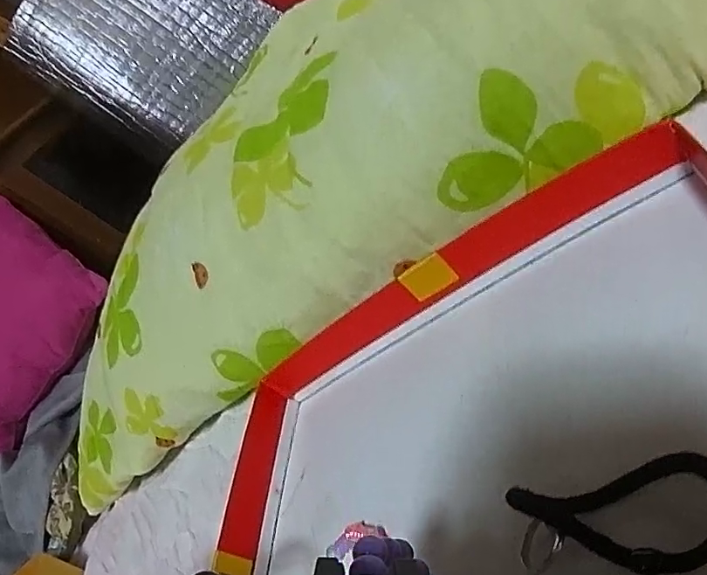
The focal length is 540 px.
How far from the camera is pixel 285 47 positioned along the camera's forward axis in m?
0.470

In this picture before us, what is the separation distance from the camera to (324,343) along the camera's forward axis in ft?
0.976

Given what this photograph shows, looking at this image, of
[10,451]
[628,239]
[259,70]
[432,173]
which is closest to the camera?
[628,239]

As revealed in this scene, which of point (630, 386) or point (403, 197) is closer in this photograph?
point (630, 386)

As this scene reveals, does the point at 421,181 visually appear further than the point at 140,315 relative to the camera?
No

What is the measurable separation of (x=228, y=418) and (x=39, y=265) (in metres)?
0.516

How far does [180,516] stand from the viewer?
377mm

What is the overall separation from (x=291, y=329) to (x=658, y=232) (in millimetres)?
226

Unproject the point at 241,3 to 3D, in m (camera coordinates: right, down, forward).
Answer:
(-0.177, -0.480, 0.787)

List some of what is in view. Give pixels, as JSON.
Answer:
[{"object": "black loop band", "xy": [638, 509]}]

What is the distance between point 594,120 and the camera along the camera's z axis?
0.240 metres

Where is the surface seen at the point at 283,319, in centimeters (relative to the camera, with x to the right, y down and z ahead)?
(-4.4, 2.0, 33.9)

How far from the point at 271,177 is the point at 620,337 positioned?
0.226 meters

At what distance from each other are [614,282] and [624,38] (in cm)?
12.7

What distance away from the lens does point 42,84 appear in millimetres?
882

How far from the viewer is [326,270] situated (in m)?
0.317

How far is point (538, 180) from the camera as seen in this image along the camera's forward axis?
0.863ft

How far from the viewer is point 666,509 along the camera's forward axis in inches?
4.86
